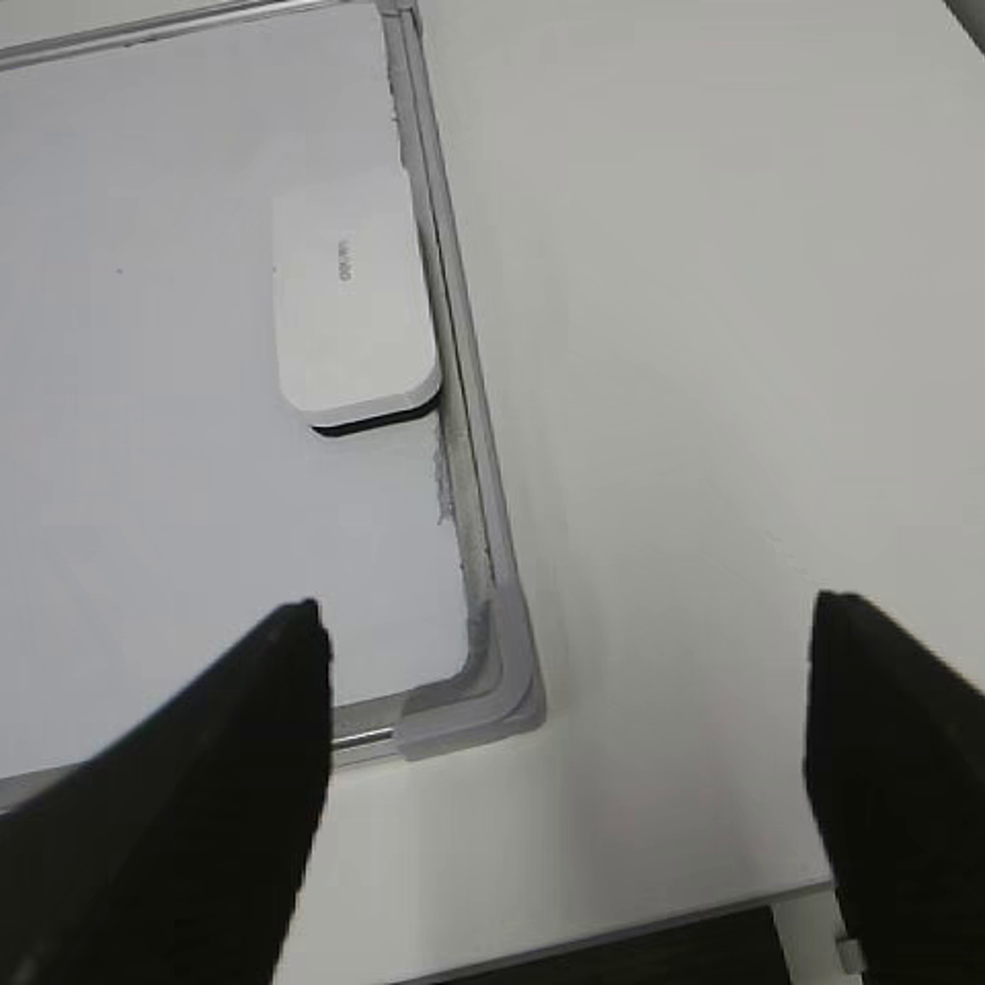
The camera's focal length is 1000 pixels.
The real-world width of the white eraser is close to 5.9cm.
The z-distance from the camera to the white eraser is 38.1cm.
